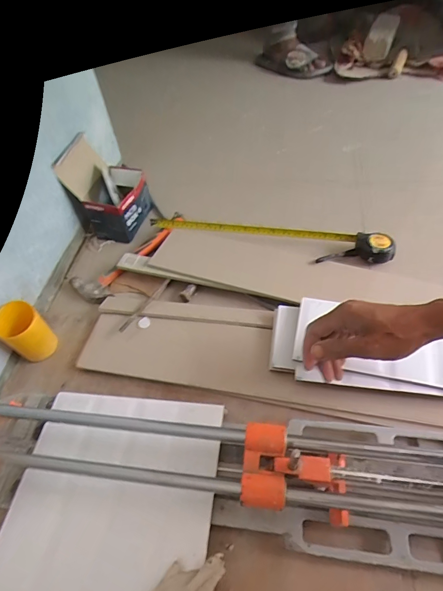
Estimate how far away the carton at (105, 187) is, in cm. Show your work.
Endpoints: (53, 162), (144, 221)
True span ≈ 23.5 cm
Span in the image = sqrt((144 - 53)^2 + (221 - 162)^2) = 108 px
Focal length ≈ 360 px
Distance = focal length * true span / span in the image = 360 * 23.5 / 108 = 78.3 cm
